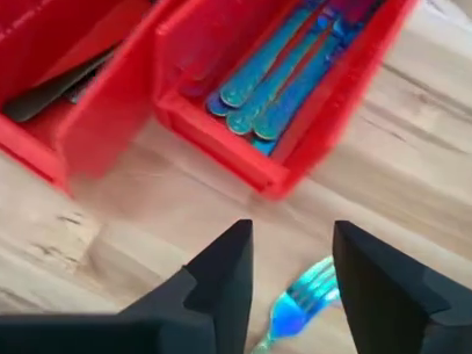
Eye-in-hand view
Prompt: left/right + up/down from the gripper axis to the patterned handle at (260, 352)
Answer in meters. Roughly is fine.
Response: Left 0.01 m and down 0.14 m.

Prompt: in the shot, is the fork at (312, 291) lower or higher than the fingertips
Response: Lower.

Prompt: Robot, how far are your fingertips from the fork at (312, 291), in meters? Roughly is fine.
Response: Approximately 0.16 m.

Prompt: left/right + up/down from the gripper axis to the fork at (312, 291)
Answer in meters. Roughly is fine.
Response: Right 0.02 m and down 0.11 m.

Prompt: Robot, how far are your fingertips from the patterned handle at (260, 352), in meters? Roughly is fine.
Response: Approximately 0.16 m.

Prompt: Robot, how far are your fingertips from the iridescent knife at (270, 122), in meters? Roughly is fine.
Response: Approximately 0.19 m.

